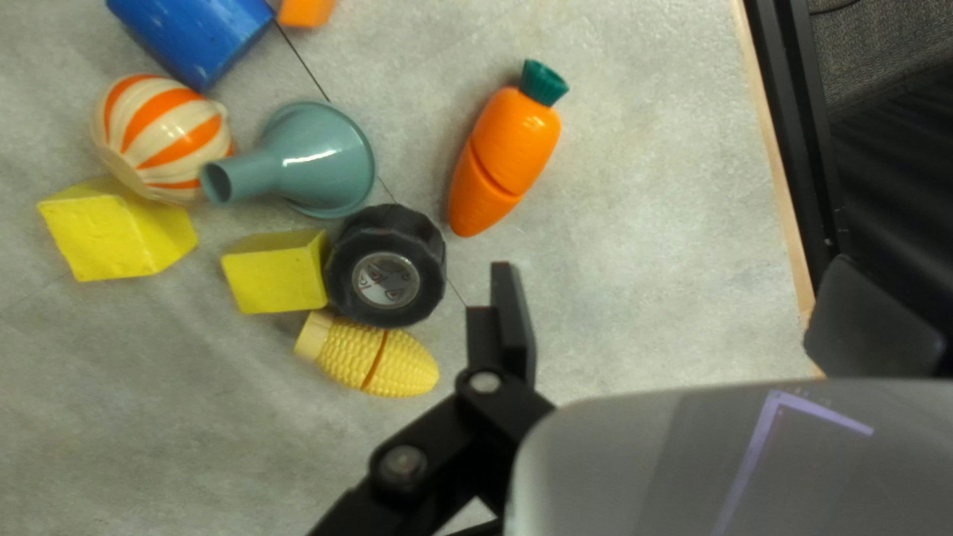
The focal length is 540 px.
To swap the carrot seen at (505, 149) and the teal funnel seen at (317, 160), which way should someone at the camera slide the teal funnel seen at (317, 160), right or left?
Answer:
right
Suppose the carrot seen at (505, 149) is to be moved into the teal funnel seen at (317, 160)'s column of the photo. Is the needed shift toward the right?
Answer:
no
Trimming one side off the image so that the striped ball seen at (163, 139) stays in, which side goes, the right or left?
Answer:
right
